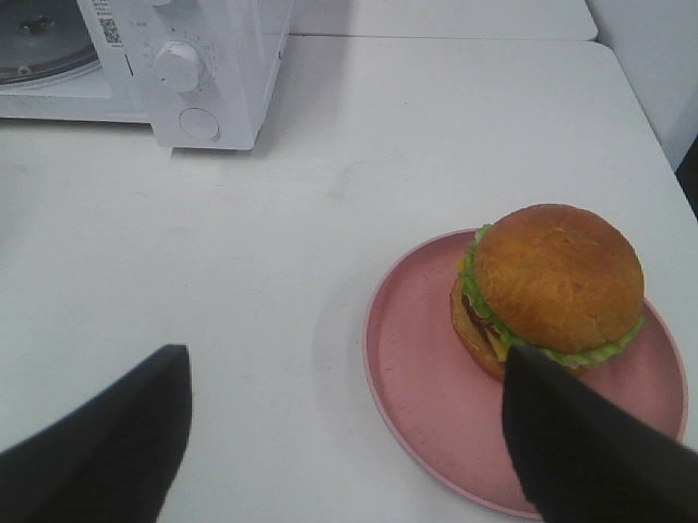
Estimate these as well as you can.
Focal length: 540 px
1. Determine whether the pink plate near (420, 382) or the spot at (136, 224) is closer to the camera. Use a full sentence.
Of the pink plate near (420, 382) and the spot at (136, 224), the one in front from the camera's view is the pink plate near (420, 382).
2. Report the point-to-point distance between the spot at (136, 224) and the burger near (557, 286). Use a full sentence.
distance from the spot at (136, 224) to the burger near (557, 286) is roughly 35.0 cm
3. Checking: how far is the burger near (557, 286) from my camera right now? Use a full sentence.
Seen from the camera, the burger near (557, 286) lies at a depth of 30.6 cm.
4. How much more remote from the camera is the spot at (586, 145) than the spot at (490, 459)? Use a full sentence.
The spot at (586, 145) is more remote from the camera than the spot at (490, 459) by 21.2 cm.
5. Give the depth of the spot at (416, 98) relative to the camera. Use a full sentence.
The z-distance from the camera to the spot at (416, 98) is 60.2 cm.
